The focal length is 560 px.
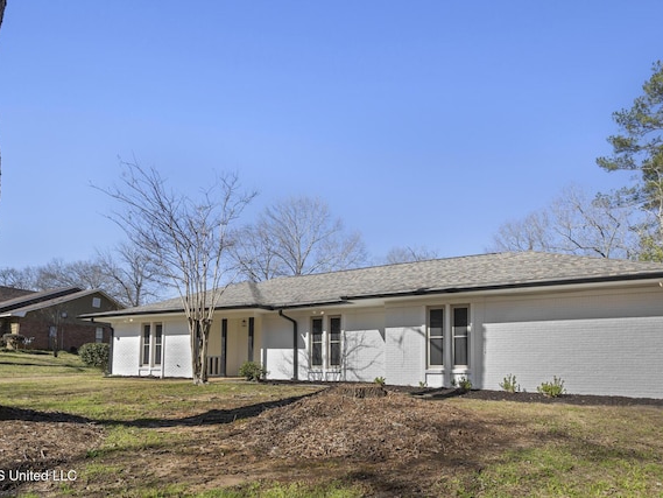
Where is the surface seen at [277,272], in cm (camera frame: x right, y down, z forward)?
(-377, 165, 3990)

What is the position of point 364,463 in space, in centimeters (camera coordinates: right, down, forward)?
(33, 217, 571)

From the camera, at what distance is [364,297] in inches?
617

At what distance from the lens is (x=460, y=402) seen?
1101 cm

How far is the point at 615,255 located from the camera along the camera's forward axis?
28.0m

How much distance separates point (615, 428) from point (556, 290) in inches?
223

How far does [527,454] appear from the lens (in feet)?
19.8

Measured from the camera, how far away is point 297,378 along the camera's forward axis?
60.0ft

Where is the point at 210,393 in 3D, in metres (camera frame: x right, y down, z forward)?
(-2.83, 3.38, 13.26)

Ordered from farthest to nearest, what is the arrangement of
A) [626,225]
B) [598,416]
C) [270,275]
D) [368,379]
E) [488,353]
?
[270,275] > [626,225] > [368,379] > [488,353] > [598,416]

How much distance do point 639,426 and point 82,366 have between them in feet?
88.2

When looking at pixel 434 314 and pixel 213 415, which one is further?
pixel 434 314

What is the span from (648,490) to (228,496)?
12.0 ft

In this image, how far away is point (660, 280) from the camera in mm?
11432

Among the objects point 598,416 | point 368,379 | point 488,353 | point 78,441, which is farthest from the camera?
point 368,379

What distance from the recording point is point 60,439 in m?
6.50

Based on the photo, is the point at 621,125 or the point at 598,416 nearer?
the point at 598,416

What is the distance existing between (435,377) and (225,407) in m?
6.42

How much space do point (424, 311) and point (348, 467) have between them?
32.3 ft

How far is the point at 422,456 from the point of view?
590 centimetres

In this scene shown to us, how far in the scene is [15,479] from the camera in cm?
513

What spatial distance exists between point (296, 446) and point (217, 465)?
104 cm

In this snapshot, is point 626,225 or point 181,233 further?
point 626,225
